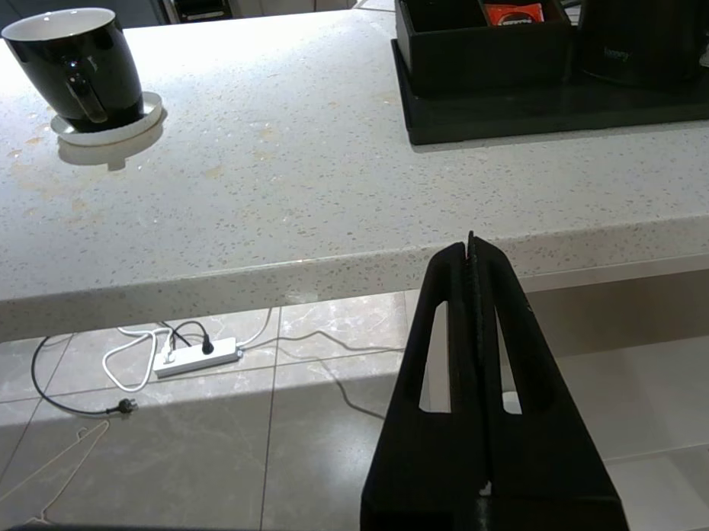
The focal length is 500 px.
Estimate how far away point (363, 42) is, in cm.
60.7
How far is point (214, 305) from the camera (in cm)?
33.2
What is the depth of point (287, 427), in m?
1.24
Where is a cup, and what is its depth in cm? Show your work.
Location: (78, 69)
Edge pixels: (35, 87), (129, 50)
Apparent size = √((129 - 35)² + (87 - 50)²) = 101 px
True size ≈ 8.5 cm
Depth = focal length × true size / apparent size = 500 × 8.5 / 101 = 42.1 cm
